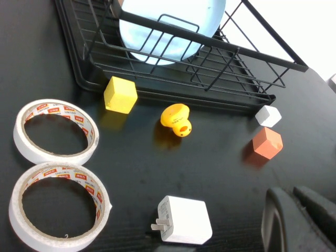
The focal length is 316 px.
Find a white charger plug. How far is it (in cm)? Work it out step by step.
Position in the image: (185, 221)
Opposite edges: (158, 217), (210, 225)
Size in pixels = sqrt((210 - 158)^2 + (225 - 217)^2) = 53 px
True size: about 6.0 cm
Depth = focal length * true size / size in pixels = 316 * 6.0 / 53 = 35.8 cm
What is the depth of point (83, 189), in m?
0.350
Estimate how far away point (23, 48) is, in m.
0.465
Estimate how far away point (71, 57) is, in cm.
49.8
